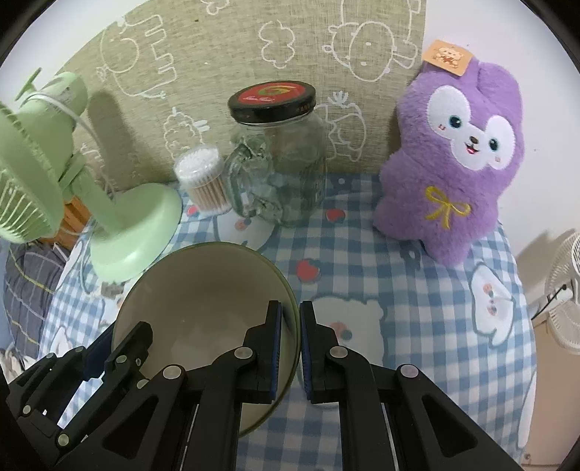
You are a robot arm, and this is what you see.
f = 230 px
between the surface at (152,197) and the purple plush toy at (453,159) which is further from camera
the surface at (152,197)

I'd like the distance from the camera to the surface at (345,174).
28.7 cm

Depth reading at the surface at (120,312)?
11.7 cm

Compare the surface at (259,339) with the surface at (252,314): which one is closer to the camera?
the surface at (259,339)

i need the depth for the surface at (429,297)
18.6 cm

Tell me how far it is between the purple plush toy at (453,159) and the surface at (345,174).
15.8 cm

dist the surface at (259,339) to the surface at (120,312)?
10.8 cm

